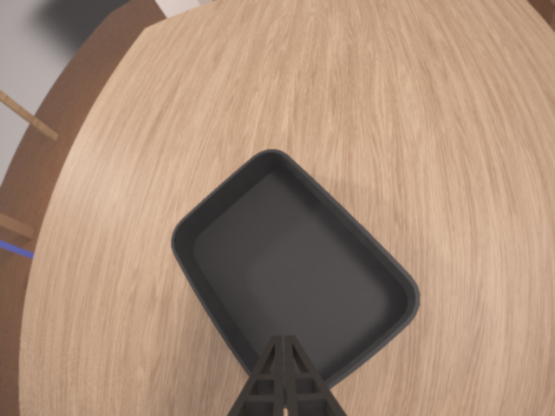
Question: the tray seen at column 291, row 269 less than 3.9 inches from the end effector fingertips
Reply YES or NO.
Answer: NO.

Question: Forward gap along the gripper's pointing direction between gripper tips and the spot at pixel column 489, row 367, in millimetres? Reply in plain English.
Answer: The approach depth from the fingertips to the spot at pixel column 489, row 367 is about 46 millimetres.

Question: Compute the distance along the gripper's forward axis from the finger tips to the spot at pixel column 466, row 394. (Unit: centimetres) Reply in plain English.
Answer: Along the gripper's pointing direction, the spot at pixel column 466, row 394 lies ahead of the fingertips by 4.1 centimetres.

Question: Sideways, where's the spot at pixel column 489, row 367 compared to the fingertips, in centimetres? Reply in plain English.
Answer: The left/right displacement of the spot at pixel column 489, row 367 relative to the tool tip is 18.8 centimetres right.

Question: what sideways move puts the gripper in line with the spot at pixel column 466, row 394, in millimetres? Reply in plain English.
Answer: In the left-right direction, the spot at pixel column 466, row 394 is displaced from the claw by 166 millimetres right.

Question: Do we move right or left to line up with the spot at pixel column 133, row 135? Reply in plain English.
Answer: Measured against the claw, the spot at pixel column 133, row 135 lies left.

